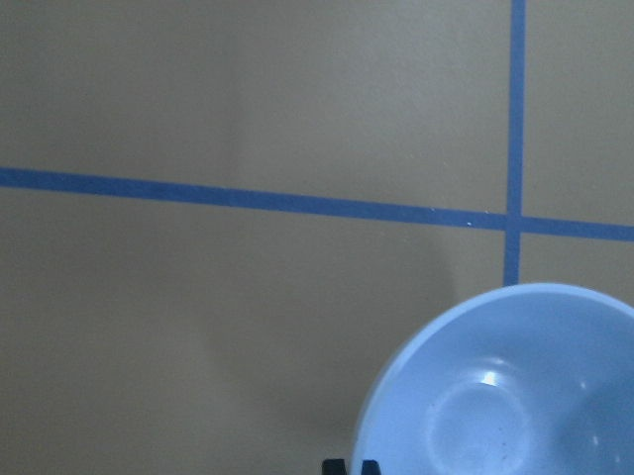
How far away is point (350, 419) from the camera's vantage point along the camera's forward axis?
0.250 meters

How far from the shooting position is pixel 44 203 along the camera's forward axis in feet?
0.751

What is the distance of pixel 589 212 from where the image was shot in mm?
284

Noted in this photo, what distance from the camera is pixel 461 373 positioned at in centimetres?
21.6

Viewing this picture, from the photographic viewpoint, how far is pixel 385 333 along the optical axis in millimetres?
256

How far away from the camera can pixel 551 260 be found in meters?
0.277

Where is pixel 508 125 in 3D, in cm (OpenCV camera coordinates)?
(11.5, -6.9, 27.7)

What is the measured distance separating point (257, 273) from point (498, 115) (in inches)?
6.76

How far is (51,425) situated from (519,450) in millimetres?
226

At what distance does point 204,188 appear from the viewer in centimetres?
24.3

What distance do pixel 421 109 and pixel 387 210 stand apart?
0.063m

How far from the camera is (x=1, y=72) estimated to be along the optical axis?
228 mm

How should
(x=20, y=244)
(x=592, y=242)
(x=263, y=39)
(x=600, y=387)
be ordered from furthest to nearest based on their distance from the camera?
(x=592, y=242) > (x=263, y=39) > (x=20, y=244) > (x=600, y=387)

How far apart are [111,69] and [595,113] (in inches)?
11.27

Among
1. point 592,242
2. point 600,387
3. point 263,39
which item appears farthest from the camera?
point 592,242

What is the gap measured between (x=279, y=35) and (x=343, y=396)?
20.1cm

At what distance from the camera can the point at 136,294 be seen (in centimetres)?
23.4

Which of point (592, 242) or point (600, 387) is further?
point (592, 242)

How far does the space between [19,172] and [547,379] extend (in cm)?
27.2

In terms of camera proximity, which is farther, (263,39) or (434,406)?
(263,39)

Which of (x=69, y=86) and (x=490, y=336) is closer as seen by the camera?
(x=490, y=336)

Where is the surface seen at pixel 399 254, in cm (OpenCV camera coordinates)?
(4.7, 0.9, 26.0)

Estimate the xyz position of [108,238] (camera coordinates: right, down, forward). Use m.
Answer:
(-0.106, 0.000, 0.233)
